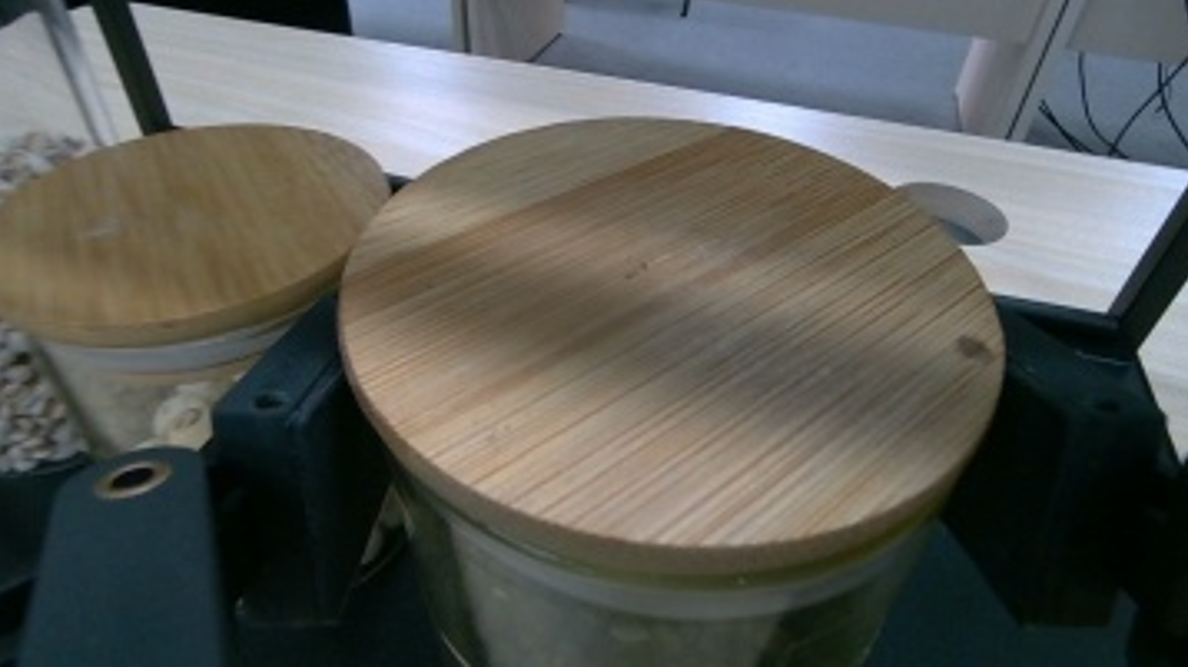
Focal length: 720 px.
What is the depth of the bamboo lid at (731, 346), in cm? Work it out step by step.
Physical span ≈ 7.0 cm
Edge pixels: (343, 346), (1000, 346)
Span in the image = 1000 - 343 = 657 px
Depth = focal length × physical span / span in the image = 720 × 7.0 / 657 = 7.7 cm
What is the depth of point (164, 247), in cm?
12.4
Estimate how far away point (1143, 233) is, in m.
0.378
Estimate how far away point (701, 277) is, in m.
0.085
